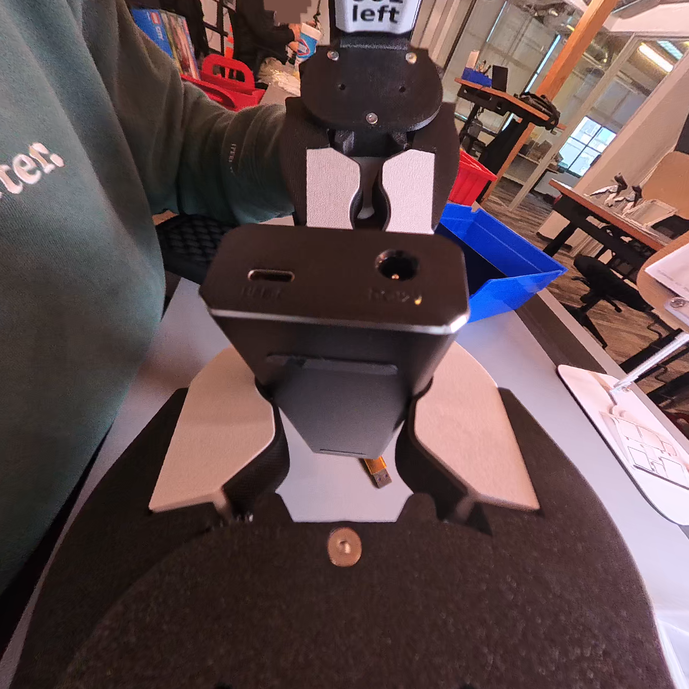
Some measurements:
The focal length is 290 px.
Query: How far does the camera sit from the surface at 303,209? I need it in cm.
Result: Its depth is about 13.8 cm.
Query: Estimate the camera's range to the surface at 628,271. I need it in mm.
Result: 2453 mm, roughly.
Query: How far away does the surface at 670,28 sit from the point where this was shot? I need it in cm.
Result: It's about 343.4 cm away.
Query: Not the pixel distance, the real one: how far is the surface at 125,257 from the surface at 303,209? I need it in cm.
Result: They're about 16.4 cm apart.
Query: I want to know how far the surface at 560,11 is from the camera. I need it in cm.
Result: Estimated at 441.4 cm.
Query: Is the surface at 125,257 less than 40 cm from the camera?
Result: yep
